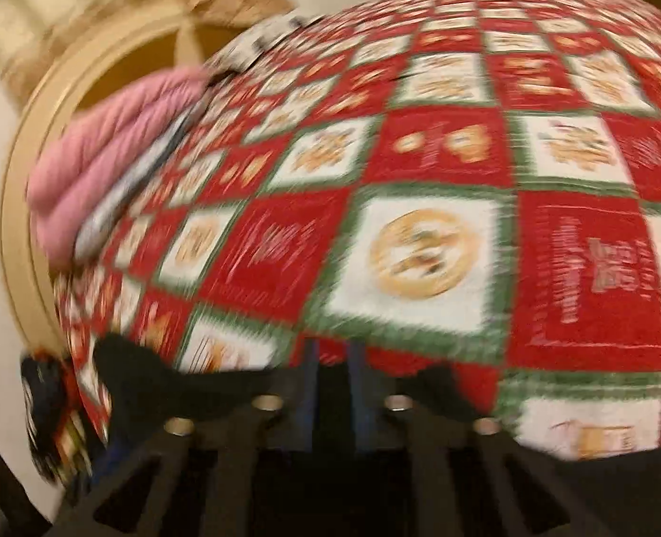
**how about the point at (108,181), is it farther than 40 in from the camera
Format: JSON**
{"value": false}

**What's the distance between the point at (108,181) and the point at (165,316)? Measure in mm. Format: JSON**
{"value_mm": 433}

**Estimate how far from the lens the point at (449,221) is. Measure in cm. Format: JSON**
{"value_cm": 14.5}

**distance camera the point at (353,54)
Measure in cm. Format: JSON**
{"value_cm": 38.6}

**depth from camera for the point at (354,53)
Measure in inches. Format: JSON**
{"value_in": 15.3}

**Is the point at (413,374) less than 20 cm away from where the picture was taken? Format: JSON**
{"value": true}

